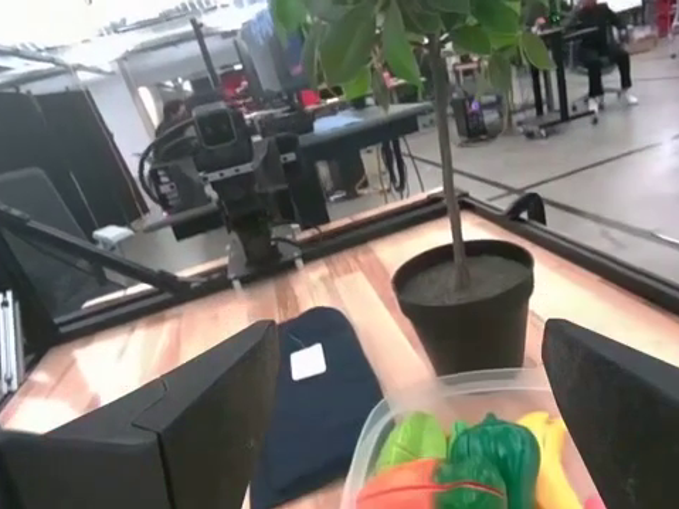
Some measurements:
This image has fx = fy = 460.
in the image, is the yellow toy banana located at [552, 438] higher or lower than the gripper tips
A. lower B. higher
A.
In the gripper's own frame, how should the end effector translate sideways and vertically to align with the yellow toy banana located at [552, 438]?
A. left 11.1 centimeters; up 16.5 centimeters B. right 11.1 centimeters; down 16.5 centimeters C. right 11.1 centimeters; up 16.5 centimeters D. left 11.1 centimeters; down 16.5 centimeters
B.
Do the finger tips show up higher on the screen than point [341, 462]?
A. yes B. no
A.
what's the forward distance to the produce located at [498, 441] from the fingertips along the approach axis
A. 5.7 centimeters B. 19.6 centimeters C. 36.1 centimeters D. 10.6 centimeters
D.
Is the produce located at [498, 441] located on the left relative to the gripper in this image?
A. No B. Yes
A.
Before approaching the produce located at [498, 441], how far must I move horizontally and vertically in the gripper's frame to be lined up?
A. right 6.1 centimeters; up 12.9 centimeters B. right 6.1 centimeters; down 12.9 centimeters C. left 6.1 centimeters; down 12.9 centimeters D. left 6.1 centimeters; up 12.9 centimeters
B.
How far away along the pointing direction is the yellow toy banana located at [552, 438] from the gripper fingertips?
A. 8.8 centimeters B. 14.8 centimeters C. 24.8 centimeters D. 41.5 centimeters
B.
